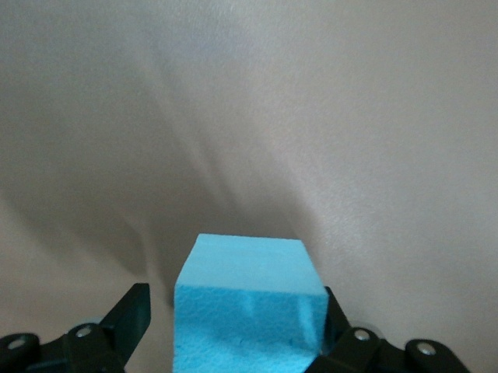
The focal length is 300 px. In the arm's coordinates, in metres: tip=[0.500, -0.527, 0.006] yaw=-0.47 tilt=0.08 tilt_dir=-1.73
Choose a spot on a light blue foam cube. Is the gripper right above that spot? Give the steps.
Light blue foam cube: pixel (245, 311)
Going straight down, the gripper lands at: (232, 303)
Error right in the image ≈ 0.007 m
Error up in the image ≈ 0.026 m, ignoring height (the point only appears below the landing spot because of the viewpoint)
Image right, in the arm's axes = (cos(yaw), sin(yaw)) = (cos(-0.47), sin(-0.47)) = (0.892, -0.453)
Image up, in the arm's axes = (-sin(yaw), cos(yaw)) = (0.453, 0.892)
Move = error right · image right + error up · image up = 0.007 · (0.892, -0.453) + 0.026 · (0.453, 0.892) = (0.018, 0.020) m
New position = tip + move = (0.500, -0.527) + (0.018, 0.020) = (0.518, -0.507) m
Distance to move = √(0.018² + 0.020²) = 0.027 m
Lined up (within 0.02 m)? 0.027 ≥ 0.02, so no
